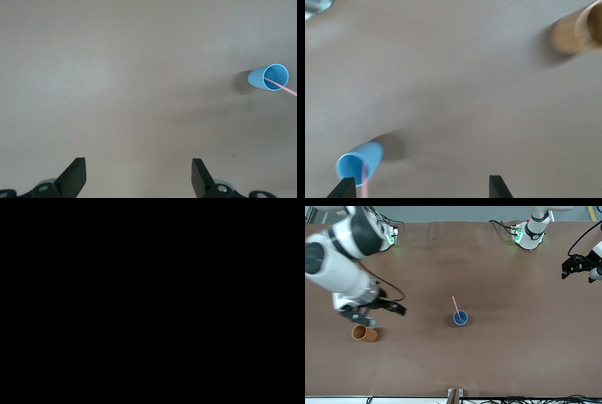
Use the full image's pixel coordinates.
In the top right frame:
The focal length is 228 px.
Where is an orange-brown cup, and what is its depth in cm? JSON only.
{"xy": [592, 30], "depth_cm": 44.1}
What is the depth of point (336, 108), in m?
0.59
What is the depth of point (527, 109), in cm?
51.5
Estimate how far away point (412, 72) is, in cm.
54.4
